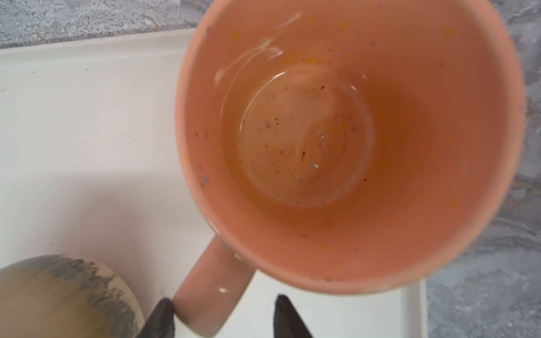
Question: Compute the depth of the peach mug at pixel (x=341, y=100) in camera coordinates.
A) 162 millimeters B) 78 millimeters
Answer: A)

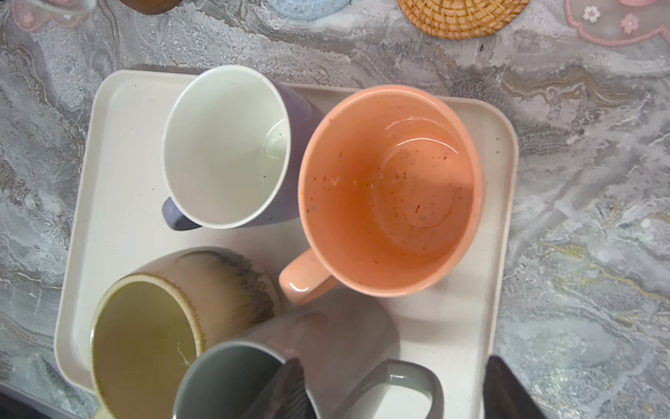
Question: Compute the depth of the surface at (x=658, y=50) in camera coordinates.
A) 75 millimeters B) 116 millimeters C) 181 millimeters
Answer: C)

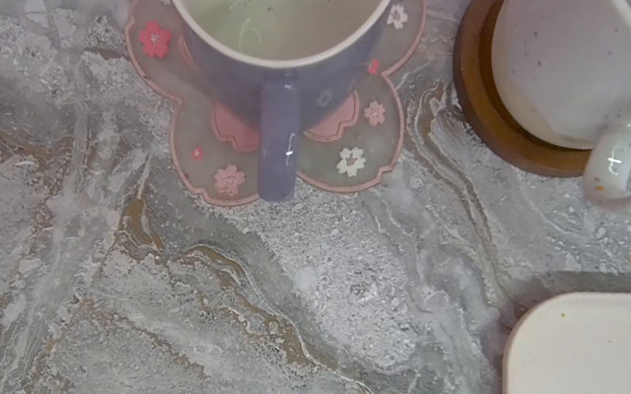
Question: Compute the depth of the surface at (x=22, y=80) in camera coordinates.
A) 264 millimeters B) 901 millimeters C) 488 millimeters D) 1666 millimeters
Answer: A)

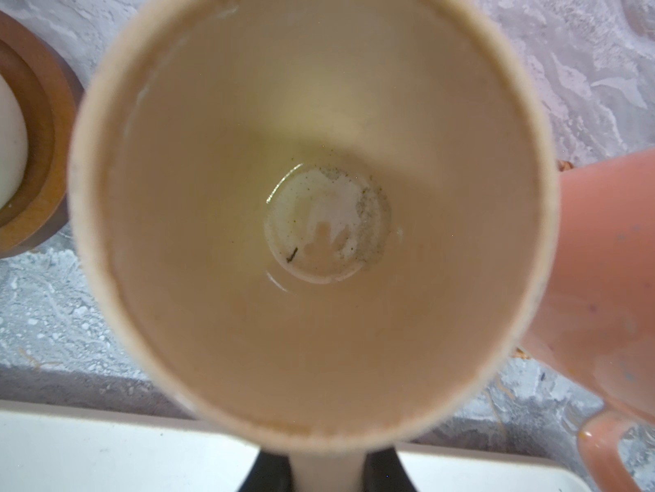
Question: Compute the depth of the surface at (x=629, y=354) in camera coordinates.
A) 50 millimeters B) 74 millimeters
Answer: B)

